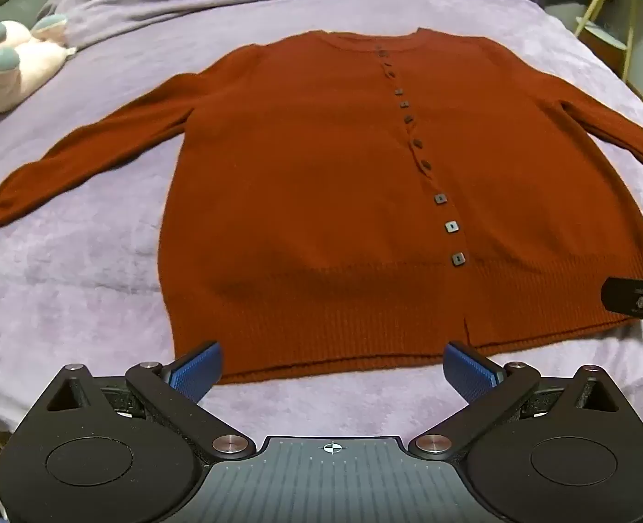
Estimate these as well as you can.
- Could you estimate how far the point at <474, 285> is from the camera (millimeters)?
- 249 millimeters
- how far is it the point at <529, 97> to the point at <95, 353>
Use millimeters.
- 588 millimeters
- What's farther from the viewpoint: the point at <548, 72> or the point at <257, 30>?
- The point at <257, 30>
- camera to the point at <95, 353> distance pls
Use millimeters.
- 247 millimeters
